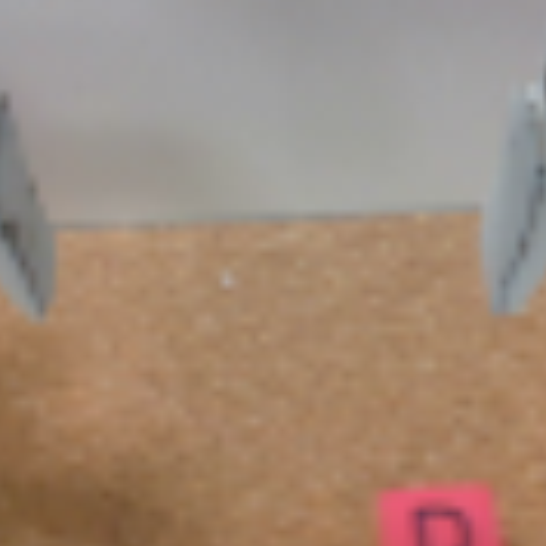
**What is the depth value of the spot at [254, 4]?**
0.369 m.

**Which one is farther, camera-wise: the spot at [263, 235] or the spot at [541, 448]?**
The spot at [263, 235].

**Tell me how far into the scene the spot at [235, 50] sits, measured from the camera.**
0.382 m.

**Could you estimate how far the spot at [208, 347] is from the camera?**
0.389 m.

**Does the spot at [198, 152] fall at a range of less than 0.3 m from the camera? (Y/N)**
N.

**Say how far the spot at [226, 152] is from the spot at [263, 235].**
0.041 m.

